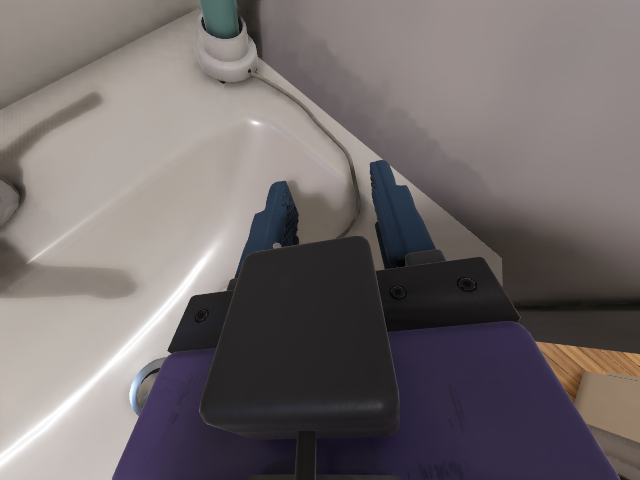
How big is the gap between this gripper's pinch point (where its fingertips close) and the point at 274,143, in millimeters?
133

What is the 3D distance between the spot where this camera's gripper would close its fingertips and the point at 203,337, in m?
0.11

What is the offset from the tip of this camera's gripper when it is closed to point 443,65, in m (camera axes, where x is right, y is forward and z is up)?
(0.099, 0.053, 0.118)

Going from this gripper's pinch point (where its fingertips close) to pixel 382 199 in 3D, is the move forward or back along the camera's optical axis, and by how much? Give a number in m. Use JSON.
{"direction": "back", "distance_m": 0.041}

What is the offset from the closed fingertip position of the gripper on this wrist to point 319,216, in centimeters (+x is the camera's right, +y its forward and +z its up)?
(-0.8, 11.2, -0.6)

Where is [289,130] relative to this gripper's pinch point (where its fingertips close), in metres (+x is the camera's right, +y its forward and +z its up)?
(-0.038, 0.093, 0.080)

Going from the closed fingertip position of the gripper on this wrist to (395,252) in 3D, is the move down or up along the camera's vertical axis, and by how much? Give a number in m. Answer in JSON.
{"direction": "down", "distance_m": 0.036}

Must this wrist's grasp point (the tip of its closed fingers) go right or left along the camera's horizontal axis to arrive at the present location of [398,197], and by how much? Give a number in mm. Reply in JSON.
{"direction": "right", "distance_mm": 29}

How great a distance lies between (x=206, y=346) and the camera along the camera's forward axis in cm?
7.0

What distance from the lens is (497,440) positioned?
42 mm

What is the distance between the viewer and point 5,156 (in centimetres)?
19.2

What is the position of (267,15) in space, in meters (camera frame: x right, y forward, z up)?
(-0.061, 0.283, 0.261)

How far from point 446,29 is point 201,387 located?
0.889 ft

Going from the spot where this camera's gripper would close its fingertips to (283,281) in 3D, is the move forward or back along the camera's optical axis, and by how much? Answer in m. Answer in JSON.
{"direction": "back", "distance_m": 0.104}

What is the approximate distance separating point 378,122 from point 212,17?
0.19 metres

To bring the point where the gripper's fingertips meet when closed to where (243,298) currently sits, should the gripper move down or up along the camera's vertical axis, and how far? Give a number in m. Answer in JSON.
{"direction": "down", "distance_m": 0.044}

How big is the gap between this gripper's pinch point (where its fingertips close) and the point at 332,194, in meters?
0.10

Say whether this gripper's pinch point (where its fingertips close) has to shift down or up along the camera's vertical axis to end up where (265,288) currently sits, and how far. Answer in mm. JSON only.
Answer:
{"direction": "down", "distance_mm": 42}

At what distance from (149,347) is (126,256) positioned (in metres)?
0.11

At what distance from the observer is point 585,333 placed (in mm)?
313
